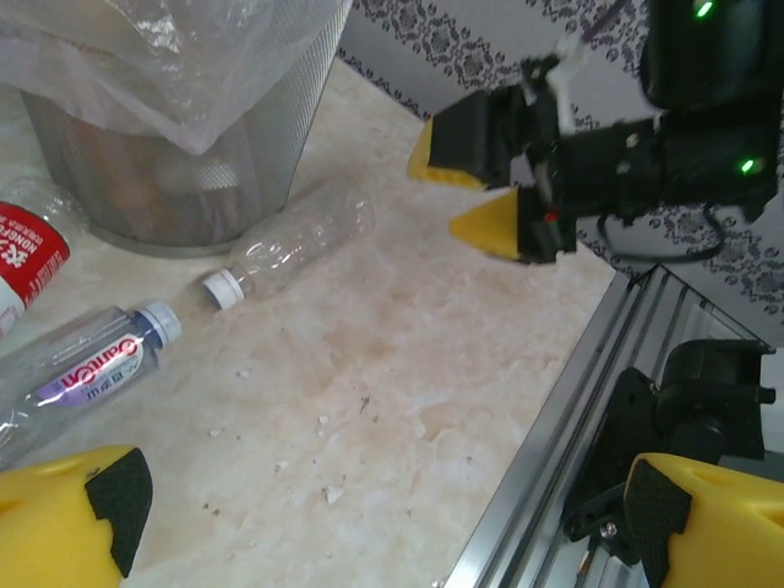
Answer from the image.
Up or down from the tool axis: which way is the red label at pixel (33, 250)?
It's down.

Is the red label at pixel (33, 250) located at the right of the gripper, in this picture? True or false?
False.

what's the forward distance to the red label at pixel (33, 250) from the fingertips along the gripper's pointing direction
24.1 centimeters from the fingertips.

